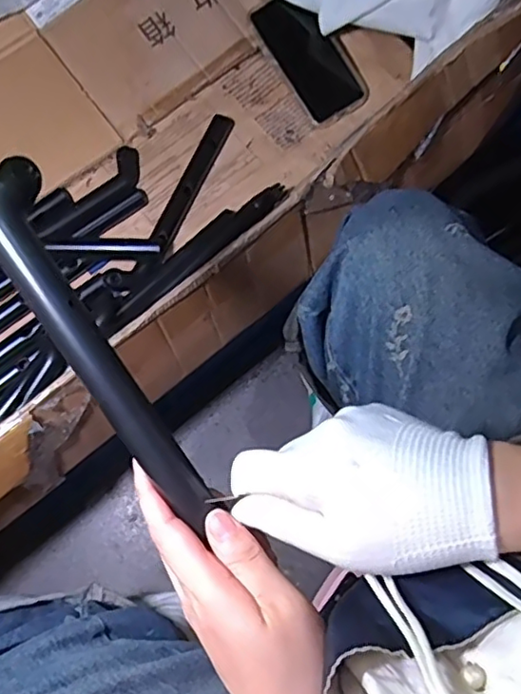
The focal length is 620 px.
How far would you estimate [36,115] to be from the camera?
73.5cm

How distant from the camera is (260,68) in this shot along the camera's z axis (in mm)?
768

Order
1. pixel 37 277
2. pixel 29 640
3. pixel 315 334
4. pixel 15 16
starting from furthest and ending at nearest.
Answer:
1. pixel 15 16
2. pixel 315 334
3. pixel 29 640
4. pixel 37 277

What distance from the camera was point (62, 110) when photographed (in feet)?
2.419

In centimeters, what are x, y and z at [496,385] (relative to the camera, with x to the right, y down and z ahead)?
(17.5, 3.0, 47.4)

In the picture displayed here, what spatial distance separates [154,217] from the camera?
0.718 meters

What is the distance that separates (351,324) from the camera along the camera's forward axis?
0.517 m

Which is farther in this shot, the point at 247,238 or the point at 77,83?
the point at 77,83

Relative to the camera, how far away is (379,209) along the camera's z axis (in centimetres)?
49.4

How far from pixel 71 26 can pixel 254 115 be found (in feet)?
0.792

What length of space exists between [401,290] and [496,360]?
87mm

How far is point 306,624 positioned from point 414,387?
242 millimetres

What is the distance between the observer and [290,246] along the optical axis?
2.255 feet

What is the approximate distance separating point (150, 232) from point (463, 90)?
352mm

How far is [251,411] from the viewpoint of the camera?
0.906m

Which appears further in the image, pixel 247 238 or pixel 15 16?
pixel 15 16

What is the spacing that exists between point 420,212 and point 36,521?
2.185 feet

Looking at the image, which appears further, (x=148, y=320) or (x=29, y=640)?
(x=148, y=320)

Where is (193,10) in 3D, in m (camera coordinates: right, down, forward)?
(-0.081, -0.396, 0.765)

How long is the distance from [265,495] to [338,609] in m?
0.066

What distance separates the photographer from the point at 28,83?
74.1 cm

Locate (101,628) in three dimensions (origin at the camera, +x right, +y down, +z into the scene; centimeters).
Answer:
(-12.9, 22.9, 47.8)

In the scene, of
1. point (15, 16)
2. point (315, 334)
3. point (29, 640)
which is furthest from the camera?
point (15, 16)
